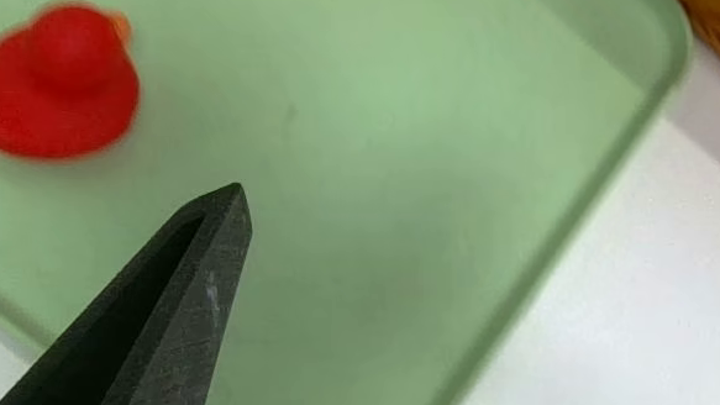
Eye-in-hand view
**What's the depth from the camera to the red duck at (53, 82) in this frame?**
25.0cm from the camera.

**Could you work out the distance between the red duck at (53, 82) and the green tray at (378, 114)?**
approx 10.8cm

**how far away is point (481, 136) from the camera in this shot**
30.7cm from the camera.

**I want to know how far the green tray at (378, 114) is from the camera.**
The camera is 30.2cm from the green tray at (378, 114).

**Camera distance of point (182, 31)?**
Approximately 29.8cm.

